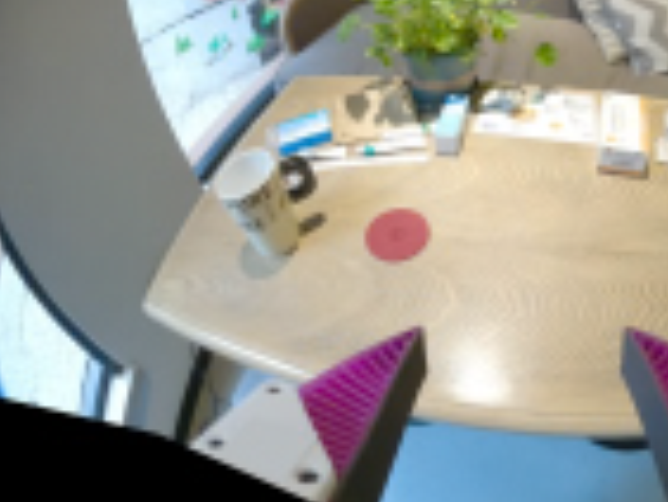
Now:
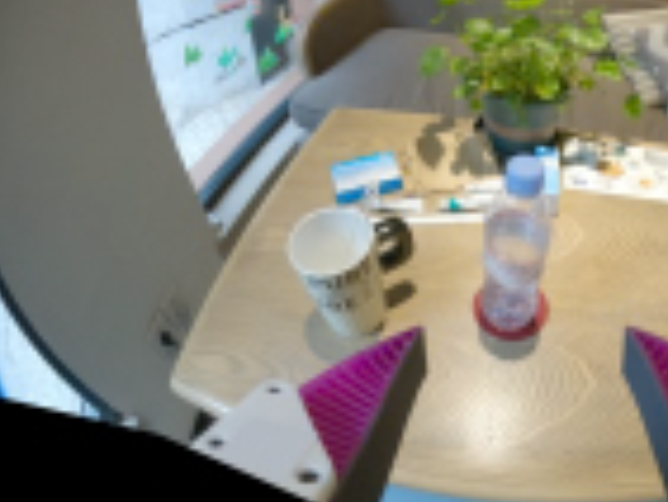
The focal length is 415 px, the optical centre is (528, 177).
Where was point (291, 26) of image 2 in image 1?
[276, 9]
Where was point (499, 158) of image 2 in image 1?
[418, 109]
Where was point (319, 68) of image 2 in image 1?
[300, 45]
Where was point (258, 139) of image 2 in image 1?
[249, 115]
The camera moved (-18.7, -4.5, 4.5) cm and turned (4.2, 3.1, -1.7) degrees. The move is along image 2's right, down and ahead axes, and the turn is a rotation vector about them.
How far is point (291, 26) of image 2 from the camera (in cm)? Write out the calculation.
In image 1: (276, 9)
Lens distortion: too large to triangulate
Depth ≈ 136.0 cm
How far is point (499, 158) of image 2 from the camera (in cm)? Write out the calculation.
In image 1: (418, 109)
Lens distortion: small
Without the rotation = (418, 109) rotated by (-4.2, -3.1, 1.7) degrees = (396, 136)
Shift in x = 396 − 499 = -103 px
Pixels from centre = 396 − 528 = -132 px
Depth = (focal length × move right − pixels from centre × move ahead) / shift = (415 × (-18.7) − (-132) × 4.5) / (-103) = (-7760.5 − (-594)) / (-103) = -7166.5 / (-103) = 69.6 cm
